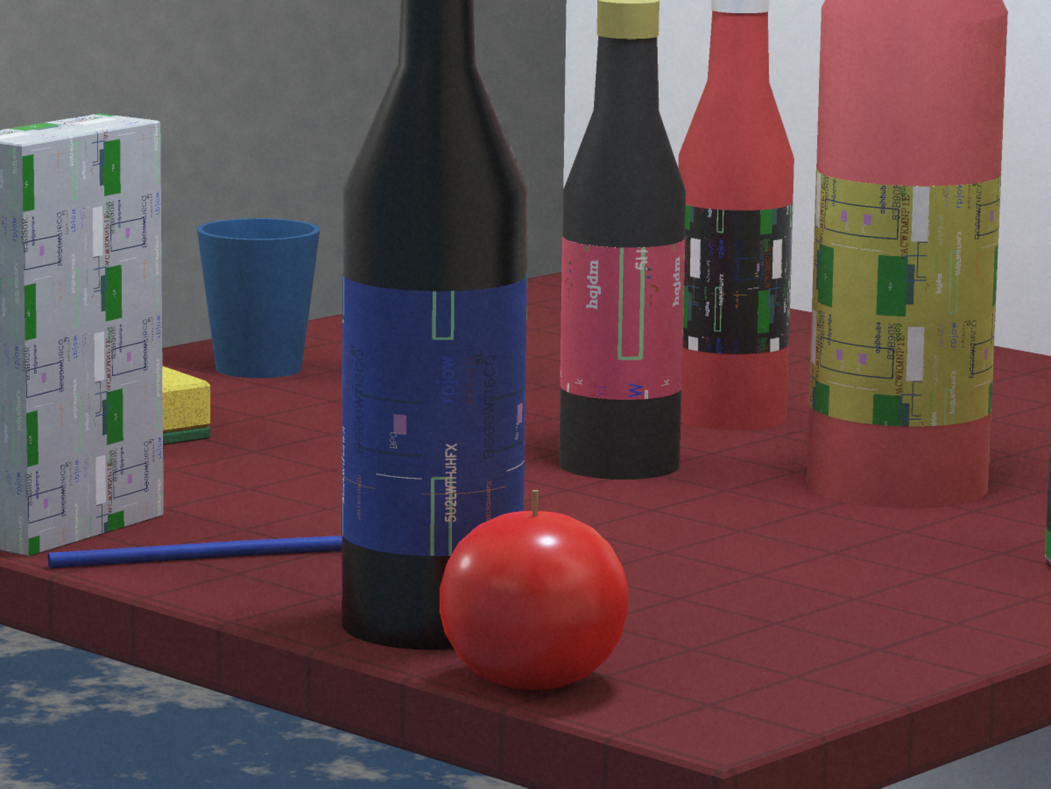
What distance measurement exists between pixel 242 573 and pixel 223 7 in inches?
143.63

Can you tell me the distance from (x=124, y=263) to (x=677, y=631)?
0.319 meters

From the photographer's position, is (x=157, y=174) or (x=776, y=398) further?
(x=776, y=398)

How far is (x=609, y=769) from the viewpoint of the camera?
1.415 m

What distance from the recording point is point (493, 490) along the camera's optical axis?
1.521 meters

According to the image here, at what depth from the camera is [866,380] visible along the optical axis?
175.9 cm

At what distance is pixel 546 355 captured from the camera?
6.878 ft

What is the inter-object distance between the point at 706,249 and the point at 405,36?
1.429 ft

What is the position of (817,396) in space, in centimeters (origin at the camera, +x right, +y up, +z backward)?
(14.0, -0.1, -178.5)

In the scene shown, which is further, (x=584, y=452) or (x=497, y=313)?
(x=584, y=452)

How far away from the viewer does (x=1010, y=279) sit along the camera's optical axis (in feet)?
6.972

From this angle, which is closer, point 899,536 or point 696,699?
point 696,699

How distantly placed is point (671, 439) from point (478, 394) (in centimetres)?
33.0

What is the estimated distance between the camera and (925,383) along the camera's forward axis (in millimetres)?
1754

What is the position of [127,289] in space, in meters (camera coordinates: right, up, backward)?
(-0.181, 0.048, -1.690)

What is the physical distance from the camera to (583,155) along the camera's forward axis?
1.799 m

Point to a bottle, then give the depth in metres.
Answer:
[623, 266], 1.792 metres

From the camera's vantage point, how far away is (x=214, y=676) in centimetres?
156.4
